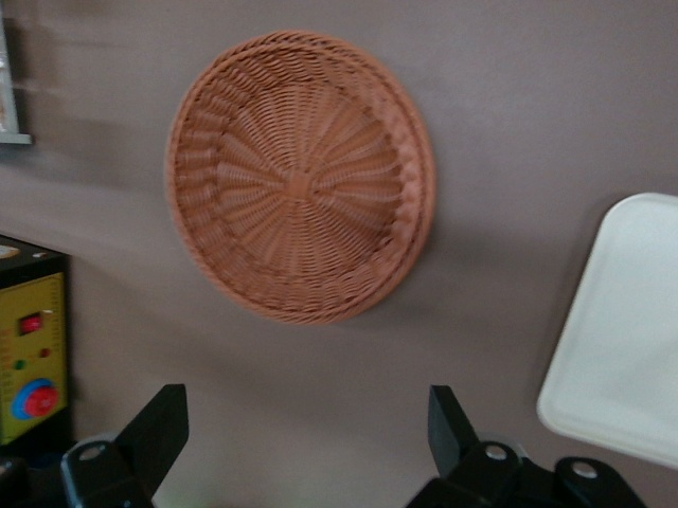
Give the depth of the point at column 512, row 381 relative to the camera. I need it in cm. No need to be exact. Roughly 46 cm.
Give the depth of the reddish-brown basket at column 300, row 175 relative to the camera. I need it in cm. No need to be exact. Roughly 45 cm.
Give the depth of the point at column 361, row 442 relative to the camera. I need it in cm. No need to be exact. Roughly 53 cm.
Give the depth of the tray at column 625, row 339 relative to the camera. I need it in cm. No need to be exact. Roughly 41 cm.
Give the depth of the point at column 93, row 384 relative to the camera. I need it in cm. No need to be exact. Roughly 64 cm.
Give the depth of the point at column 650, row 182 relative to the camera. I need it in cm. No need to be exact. Roughly 38 cm.
